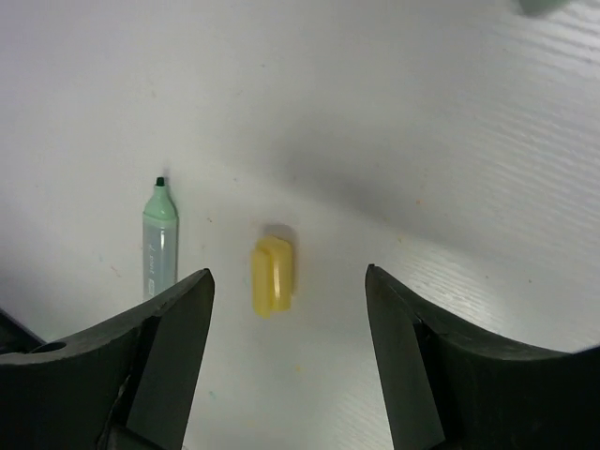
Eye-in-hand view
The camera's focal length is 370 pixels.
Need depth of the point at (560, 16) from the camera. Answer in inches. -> about 5 in
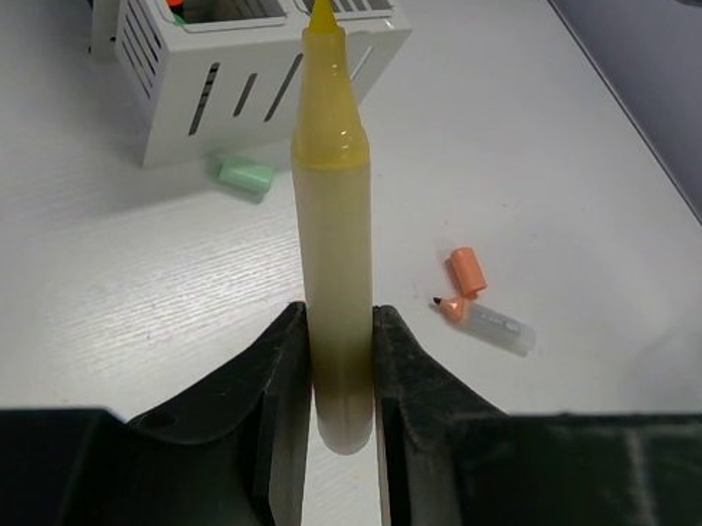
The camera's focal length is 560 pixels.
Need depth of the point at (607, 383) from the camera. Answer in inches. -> about 21 in
